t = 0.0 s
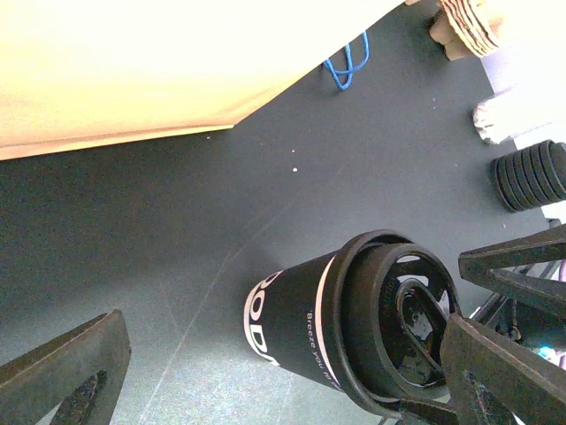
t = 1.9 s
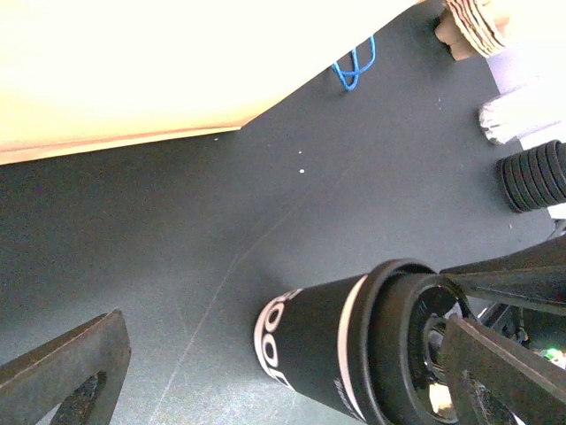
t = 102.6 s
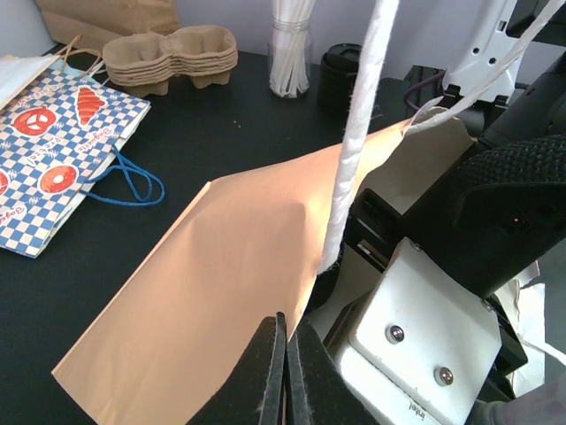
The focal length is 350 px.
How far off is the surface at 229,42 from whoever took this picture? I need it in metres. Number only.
0.589
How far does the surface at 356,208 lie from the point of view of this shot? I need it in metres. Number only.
0.167
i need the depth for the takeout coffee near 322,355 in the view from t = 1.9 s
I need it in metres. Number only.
0.171
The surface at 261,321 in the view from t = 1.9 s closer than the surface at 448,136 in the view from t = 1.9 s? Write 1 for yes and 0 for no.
1
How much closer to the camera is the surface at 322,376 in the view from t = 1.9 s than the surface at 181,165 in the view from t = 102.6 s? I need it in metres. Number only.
0.327
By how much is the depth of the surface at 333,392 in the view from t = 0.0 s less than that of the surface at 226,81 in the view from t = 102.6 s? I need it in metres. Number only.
0.355
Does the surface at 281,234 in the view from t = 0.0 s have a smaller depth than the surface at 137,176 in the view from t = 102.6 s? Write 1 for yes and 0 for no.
1
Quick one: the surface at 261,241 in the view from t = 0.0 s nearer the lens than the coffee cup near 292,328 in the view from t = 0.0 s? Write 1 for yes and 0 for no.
0
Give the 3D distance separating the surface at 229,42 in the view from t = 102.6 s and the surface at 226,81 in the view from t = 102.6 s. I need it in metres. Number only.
0.065
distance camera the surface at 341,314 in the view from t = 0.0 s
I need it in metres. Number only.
0.152
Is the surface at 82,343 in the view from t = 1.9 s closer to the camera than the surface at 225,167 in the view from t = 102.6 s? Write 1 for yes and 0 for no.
1
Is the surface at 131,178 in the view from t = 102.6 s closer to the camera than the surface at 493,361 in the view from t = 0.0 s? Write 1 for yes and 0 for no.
0
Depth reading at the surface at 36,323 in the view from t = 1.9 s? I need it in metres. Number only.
0.177
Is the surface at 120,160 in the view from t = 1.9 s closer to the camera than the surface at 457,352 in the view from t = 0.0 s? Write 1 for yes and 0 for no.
0
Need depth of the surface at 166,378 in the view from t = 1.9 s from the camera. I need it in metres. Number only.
0.204
